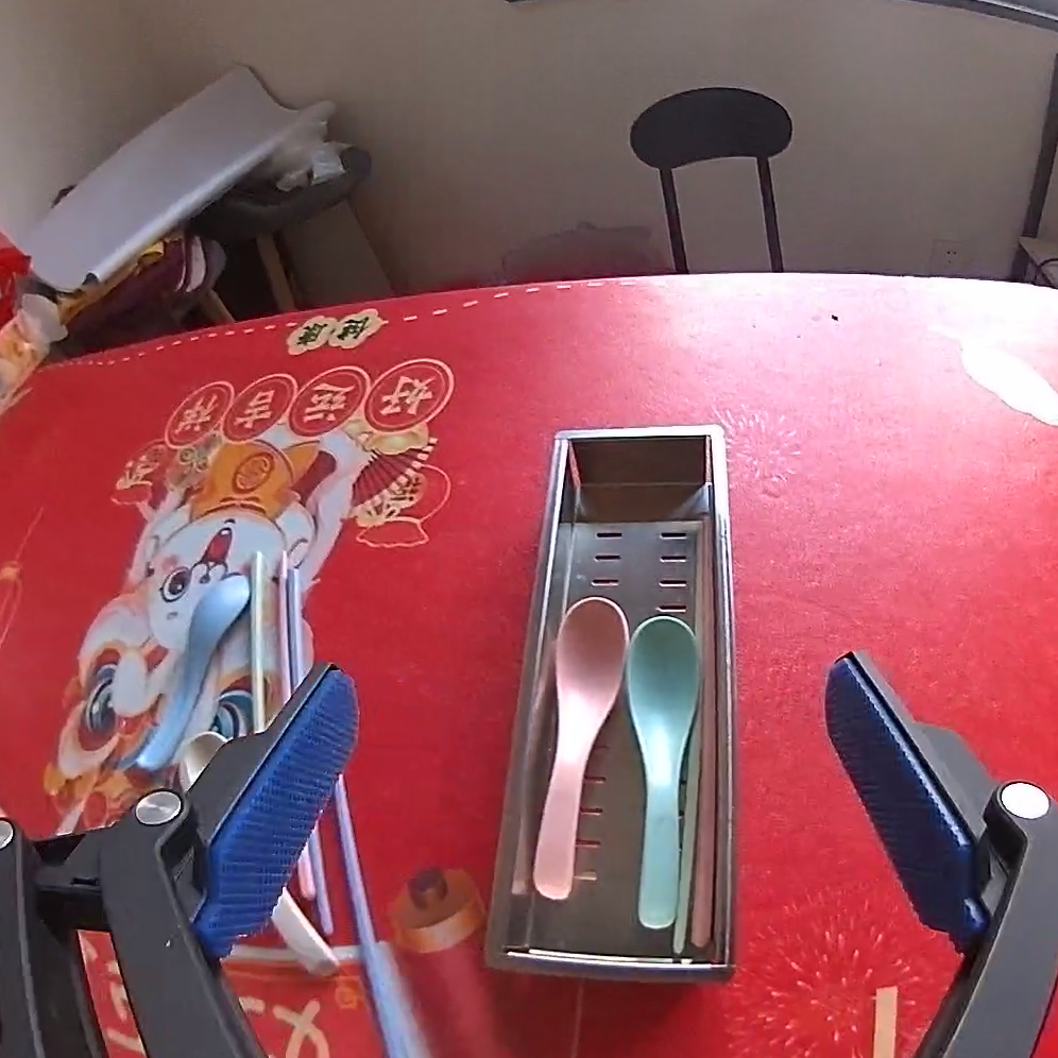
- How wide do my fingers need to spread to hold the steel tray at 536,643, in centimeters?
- My estimate is 9.5 cm.
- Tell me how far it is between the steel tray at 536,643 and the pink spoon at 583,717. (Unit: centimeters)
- Somewhere around 4.3 cm.
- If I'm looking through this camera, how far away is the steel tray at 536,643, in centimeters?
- Somewhere near 30.1 cm.
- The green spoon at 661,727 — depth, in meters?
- About 0.293 m from the camera.
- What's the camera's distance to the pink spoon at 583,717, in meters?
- The pink spoon at 583,717 sits about 0.300 m away.
